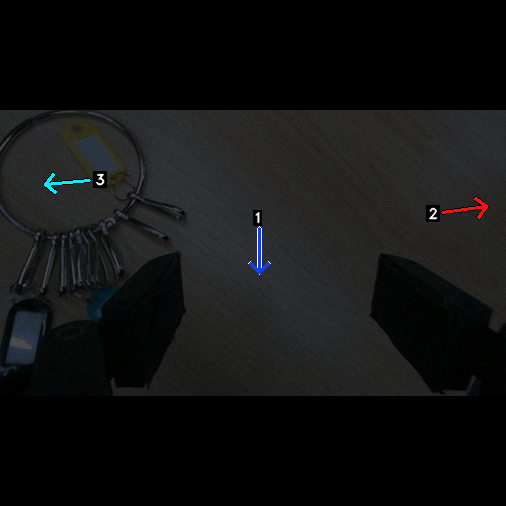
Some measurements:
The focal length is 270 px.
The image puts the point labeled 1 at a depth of 7 inches.
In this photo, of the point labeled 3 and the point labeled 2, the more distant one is the point labeled 2.
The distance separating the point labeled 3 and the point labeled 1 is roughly 6 inches.
